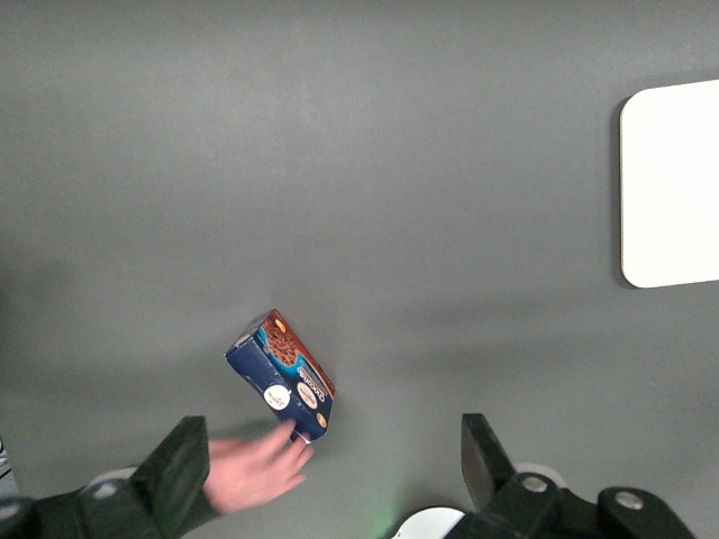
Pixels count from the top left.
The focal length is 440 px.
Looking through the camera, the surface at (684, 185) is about 569 millimeters away.
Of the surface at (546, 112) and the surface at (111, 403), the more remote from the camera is the surface at (111, 403).
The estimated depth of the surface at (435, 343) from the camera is 622 millimeters.
